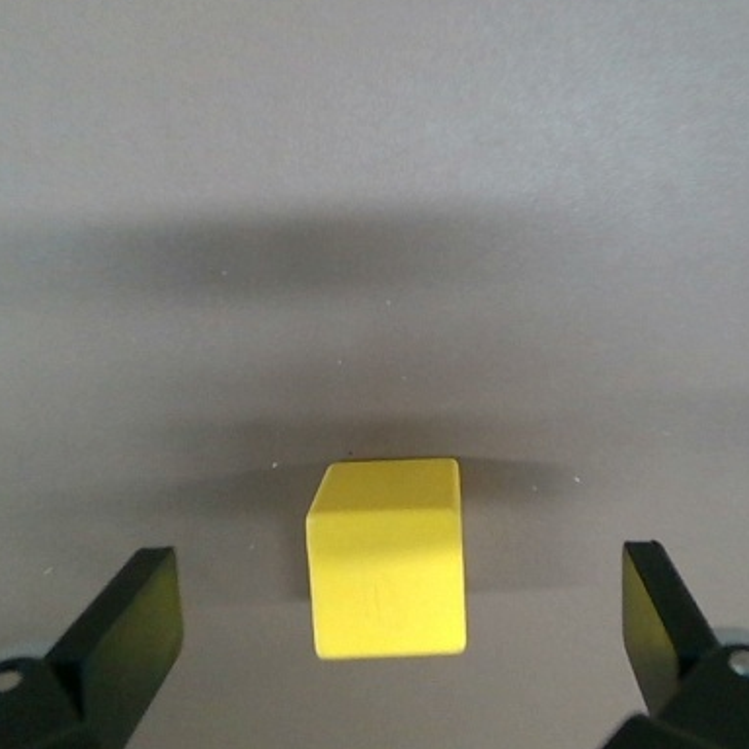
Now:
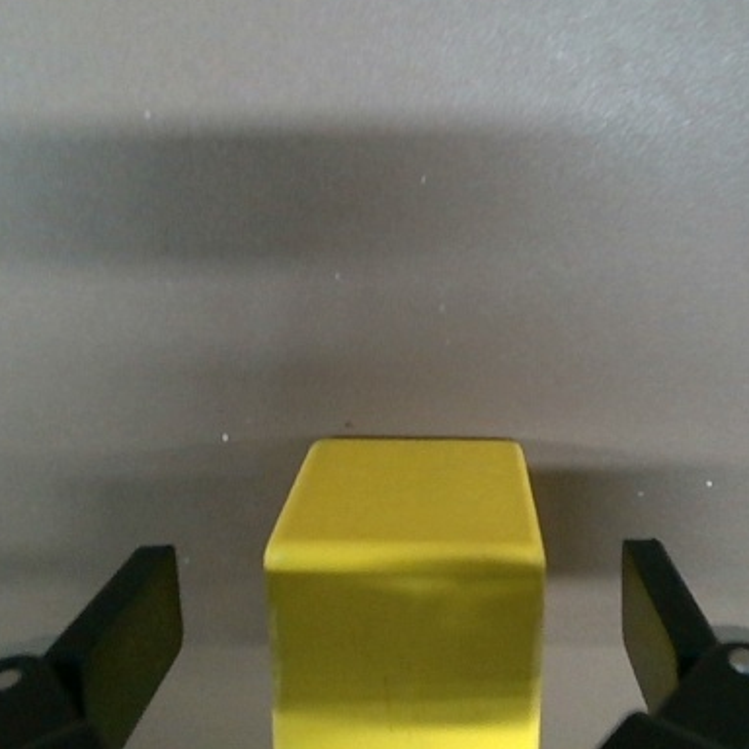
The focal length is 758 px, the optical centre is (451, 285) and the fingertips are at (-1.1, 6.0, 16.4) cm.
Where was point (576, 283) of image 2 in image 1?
[528, 334]
